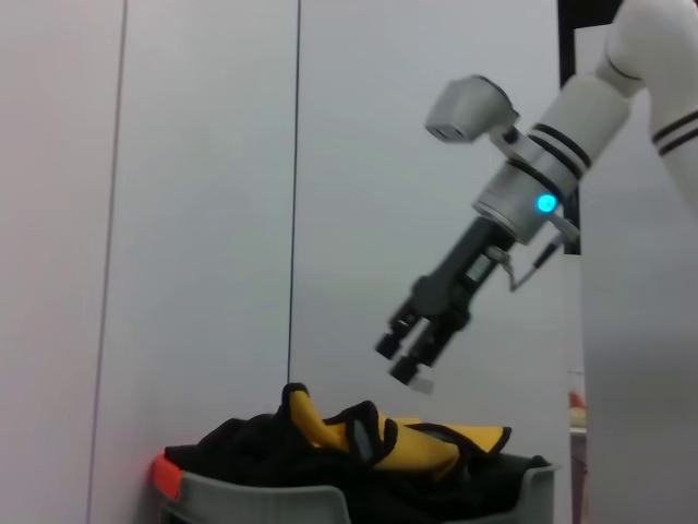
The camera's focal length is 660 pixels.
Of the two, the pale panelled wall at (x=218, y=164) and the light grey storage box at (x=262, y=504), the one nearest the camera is the light grey storage box.
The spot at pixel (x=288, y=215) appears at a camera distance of 83.0 cm.
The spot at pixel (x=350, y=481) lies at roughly 51.3 cm from the camera.
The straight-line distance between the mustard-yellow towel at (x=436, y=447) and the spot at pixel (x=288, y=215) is 36.8 cm.
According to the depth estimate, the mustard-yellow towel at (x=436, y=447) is 57.4 cm from the camera.
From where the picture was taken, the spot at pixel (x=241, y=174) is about 73.7 cm away.
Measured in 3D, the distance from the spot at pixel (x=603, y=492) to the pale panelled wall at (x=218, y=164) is 94.2 cm.
